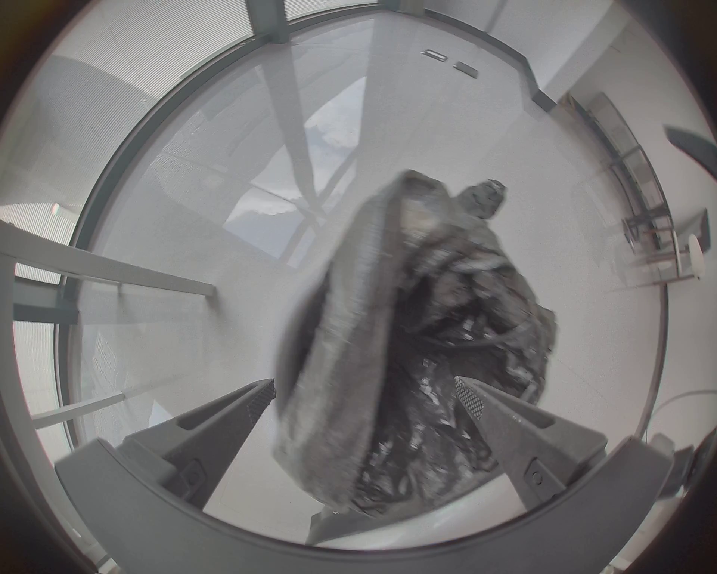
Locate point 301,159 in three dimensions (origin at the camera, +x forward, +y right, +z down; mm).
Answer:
(392, -131, -303)

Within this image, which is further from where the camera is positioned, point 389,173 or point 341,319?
point 389,173

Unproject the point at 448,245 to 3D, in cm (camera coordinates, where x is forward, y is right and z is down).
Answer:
(12.5, 6.3, -3.0)

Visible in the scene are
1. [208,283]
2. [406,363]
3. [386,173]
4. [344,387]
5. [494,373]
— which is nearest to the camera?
[344,387]

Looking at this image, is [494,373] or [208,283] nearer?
[494,373]

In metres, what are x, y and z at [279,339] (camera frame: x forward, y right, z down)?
(0.344, -0.147, 0.095)

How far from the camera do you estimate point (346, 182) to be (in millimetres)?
393

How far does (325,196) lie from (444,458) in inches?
18.11

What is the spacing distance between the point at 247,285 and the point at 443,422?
0.39 m

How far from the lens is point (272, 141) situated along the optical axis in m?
0.39

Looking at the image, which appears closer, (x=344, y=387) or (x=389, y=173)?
(x=344, y=387)

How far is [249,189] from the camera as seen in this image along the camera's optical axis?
0.37 m

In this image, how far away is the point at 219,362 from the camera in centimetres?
32.7

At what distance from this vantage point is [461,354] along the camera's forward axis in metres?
0.19

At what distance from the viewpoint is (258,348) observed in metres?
0.34

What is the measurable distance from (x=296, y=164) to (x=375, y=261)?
0.42m

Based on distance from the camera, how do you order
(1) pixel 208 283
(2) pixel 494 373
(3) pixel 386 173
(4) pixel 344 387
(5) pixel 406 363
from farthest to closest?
(3) pixel 386 173 → (1) pixel 208 283 → (5) pixel 406 363 → (2) pixel 494 373 → (4) pixel 344 387

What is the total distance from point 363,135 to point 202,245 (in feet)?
1.54

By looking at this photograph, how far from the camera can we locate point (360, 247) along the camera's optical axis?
112 millimetres

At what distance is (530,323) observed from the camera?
0.12 metres

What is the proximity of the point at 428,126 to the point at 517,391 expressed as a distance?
641 mm

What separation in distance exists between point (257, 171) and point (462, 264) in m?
0.47

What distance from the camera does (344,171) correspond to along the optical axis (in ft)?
1.30
